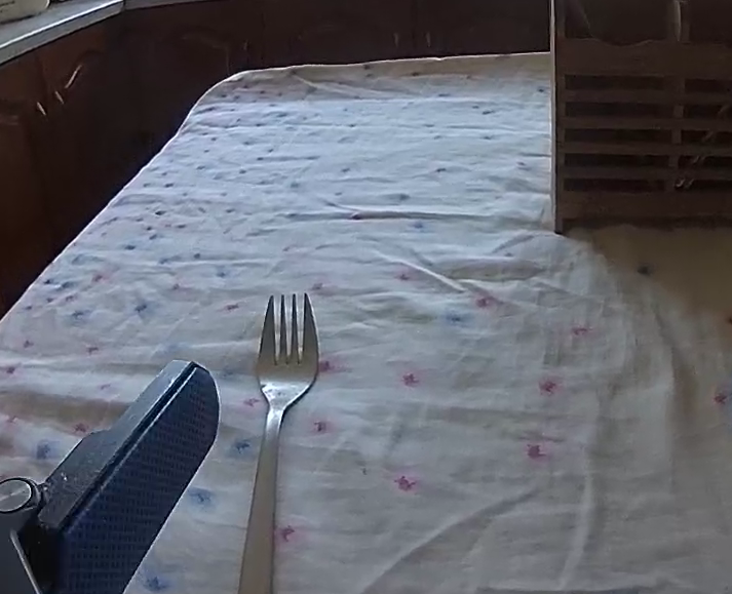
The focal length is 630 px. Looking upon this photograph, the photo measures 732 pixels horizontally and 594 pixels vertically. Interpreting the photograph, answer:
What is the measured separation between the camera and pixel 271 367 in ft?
0.940

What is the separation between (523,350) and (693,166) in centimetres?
15.9

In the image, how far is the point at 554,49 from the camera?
0.999ft

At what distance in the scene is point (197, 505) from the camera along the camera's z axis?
223 mm

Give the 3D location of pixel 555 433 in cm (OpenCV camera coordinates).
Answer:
(7.1, 5.5, 23.6)

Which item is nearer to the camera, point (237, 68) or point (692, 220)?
point (692, 220)

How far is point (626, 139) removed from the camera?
1.067ft

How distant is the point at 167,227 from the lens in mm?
412

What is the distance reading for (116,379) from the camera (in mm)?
286

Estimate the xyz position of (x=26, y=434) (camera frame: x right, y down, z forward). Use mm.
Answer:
(-155, 68, 255)

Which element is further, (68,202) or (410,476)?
(68,202)

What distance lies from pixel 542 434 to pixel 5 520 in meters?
0.203

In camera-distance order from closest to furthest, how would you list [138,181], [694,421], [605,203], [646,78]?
[694,421], [646,78], [605,203], [138,181]

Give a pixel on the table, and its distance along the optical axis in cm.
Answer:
(501, 584), 18.6 cm

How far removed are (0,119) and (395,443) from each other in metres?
1.084

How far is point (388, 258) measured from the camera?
0.355m

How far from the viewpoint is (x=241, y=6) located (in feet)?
4.279

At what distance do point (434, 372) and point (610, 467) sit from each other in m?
0.087
